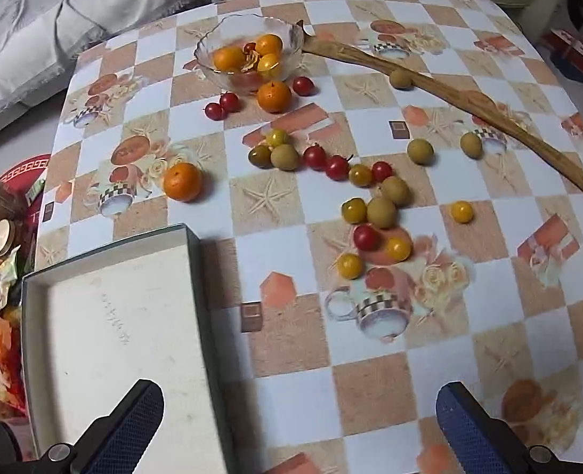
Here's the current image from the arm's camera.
**Question:** Depth of pixel (x=151, y=218) from the viewer? A rough figure will do. Write numbers in words.
**Answer:** thirty-two centimetres

**Question:** Can you tell how far pixel (x=264, y=198) is from the camera? A rough figure will do. Write numbers in words.
**Answer:** thirty-two centimetres

**Question:** what is distance of pixel (x=31, y=332) to the camera
A rough figure will do. Write numbers in words.
**Answer:** twenty-six centimetres

**Question:** For this photo, is pixel (x=493, y=404) or pixel (x=448, y=35) closer to the camera?
**Answer:** pixel (x=493, y=404)

**Question:** What is the depth value of pixel (x=23, y=215)? A rough figure will do. Write numbers in words.
**Answer:** fifty-five centimetres

**Question:** Estimate how far from the lens pixel (x=567, y=414) is. A rough figure will do. Write numbers in words.
**Answer:** twenty-one centimetres

**Question:** Not the pixel distance, the real one: how far is pixel (x=23, y=215) from pixel (x=31, y=332)? A rough figure will do. Write numbers in words.
**Answer:** forty-six centimetres

